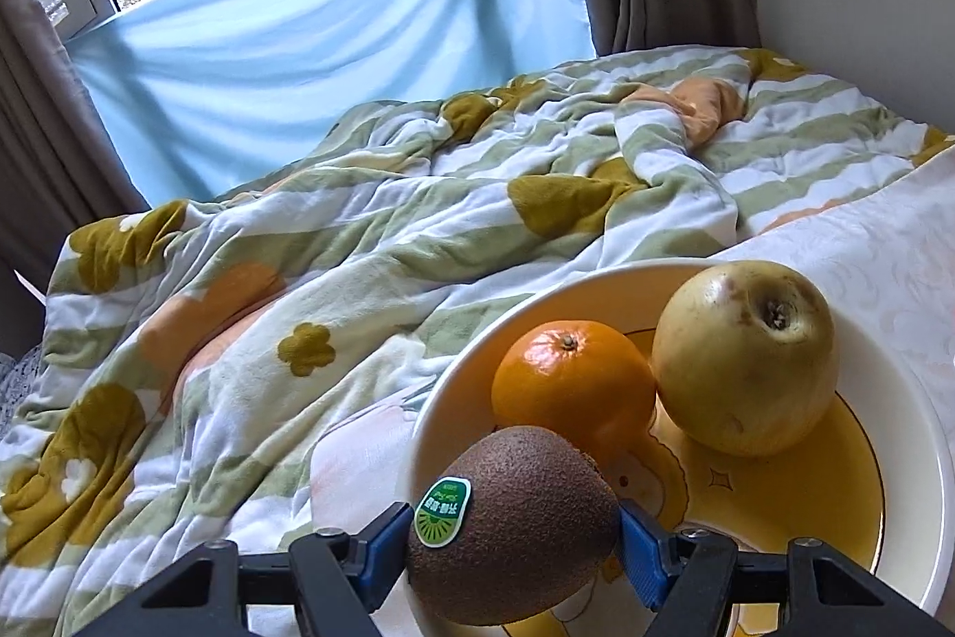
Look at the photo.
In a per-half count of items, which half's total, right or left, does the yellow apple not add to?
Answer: left
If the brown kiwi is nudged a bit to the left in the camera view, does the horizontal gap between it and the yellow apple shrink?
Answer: no
